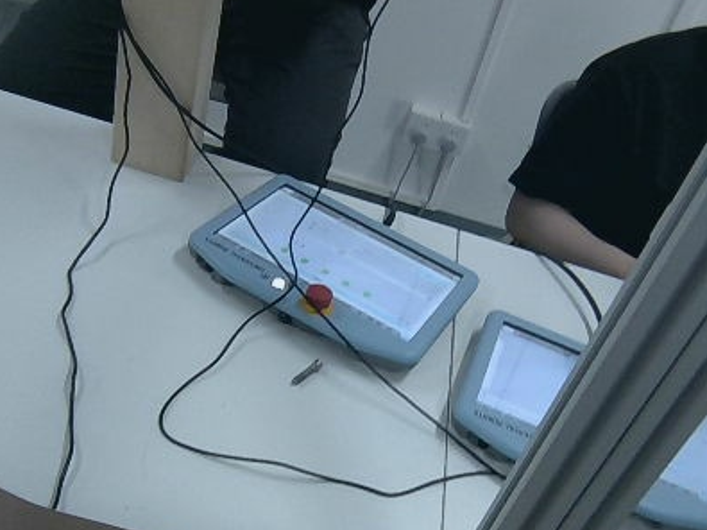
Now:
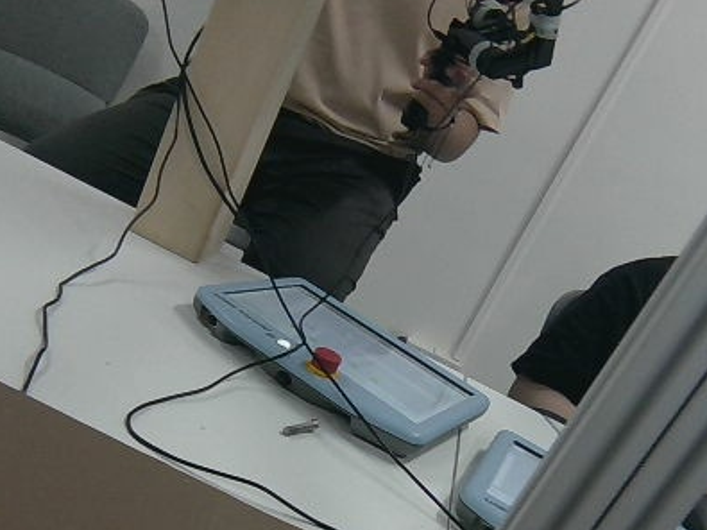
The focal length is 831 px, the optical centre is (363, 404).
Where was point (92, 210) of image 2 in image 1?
[72, 148]
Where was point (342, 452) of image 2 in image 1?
[347, 386]
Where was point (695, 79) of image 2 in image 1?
out of view
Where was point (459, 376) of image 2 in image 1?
[448, 256]
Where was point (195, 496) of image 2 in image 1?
out of view
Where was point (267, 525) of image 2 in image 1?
out of view
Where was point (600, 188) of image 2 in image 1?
out of view
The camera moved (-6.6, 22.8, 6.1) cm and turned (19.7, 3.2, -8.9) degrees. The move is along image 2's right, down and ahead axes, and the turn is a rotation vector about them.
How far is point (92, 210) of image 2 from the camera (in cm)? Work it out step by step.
Match in image 1: (72, 148)
Lens distortion: small
With the camera's turn undone = (72, 148) rotated by (-19.7, -3.2, 8.9) degrees = (56, 395)
Disparity in y = 395 − 210 = 185 px
Pixels from centre = 395 − 404 = -9 px
Depth = (focal length × move down − pixels from centre × move ahead) ÷ disparity = (831 × 22.8 − (-9) × 6.1) ÷ 185 = (18946.8 − (-54.9)) ÷ 185 = 19001.7 ÷ 185 = 102.7 cm
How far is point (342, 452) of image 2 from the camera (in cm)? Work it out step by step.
Match in image 1: (347, 386)
Lens distortion: small
With the camera's turn undone = (347, 386) rotated by (-19.7, -3.2, 8.9) degrees = (278, 674)
Disparity in y = 674 − 452 = 222 px
Pixels from centre = 674 − 404 = 270 px
Depth = (focal length × move down − pixels from centre × move ahead) ÷ disparity = (831 × 22.8 − 270 × 6.1) ÷ 222 = (18946.8 − 1647) ÷ 222 = 17299.8 ÷ 222 = 77.9 cm
